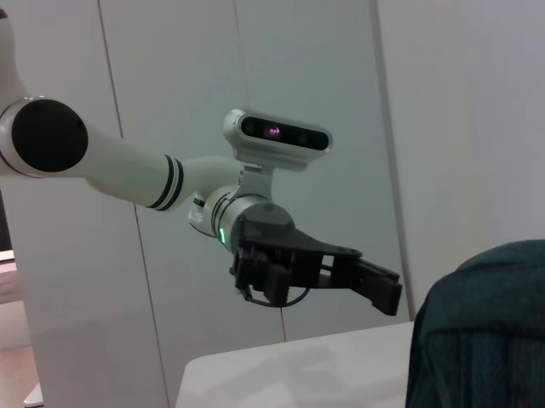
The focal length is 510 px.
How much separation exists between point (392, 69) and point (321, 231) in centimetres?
45.9

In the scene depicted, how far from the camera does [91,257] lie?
142.3 cm

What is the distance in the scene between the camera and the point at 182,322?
56.91 inches

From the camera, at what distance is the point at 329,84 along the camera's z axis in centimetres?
136.4

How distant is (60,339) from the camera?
144.4cm

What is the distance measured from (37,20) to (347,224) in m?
0.963

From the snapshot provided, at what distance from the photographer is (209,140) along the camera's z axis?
138.2 centimetres

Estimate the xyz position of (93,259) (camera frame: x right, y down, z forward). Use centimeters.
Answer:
(-50.8, 14.9, 142.4)

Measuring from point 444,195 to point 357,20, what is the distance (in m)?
0.538

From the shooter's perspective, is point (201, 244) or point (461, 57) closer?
point (461, 57)

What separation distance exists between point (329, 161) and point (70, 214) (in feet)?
2.351

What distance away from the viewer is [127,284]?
4.702 ft

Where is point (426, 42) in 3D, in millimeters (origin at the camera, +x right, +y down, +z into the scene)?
(307, -339, 1080)

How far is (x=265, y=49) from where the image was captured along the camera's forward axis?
135.1 cm

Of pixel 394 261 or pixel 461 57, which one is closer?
pixel 461 57

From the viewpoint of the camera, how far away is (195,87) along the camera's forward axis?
4.477 ft

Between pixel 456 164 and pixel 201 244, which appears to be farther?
pixel 201 244

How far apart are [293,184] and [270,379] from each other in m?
0.805

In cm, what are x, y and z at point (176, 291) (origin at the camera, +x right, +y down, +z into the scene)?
(-28.3, 24.1, 143.7)

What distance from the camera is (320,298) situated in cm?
143.1

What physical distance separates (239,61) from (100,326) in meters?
0.821
